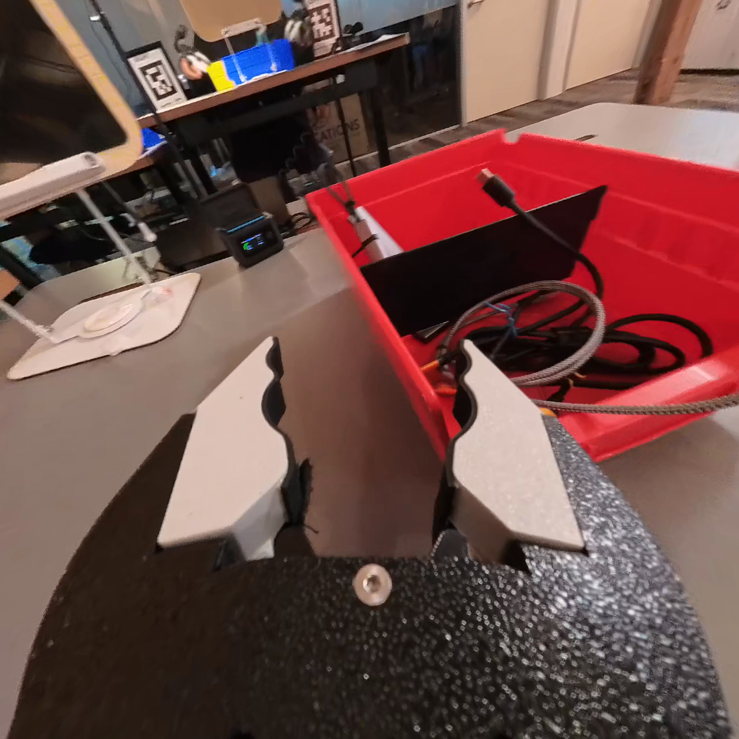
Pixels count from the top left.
I want to know how far pixel (375,12) is from the camera.
278.9 centimeters.
I want to know how far pixel (179,282) is from the camera.
47.1 centimeters.
I want to know how far the lit screen @ (252,242) is from the camera.
44.7 centimeters.
I want to know how far the black divider @ (480,256) is from the camera.
23.2 centimeters.
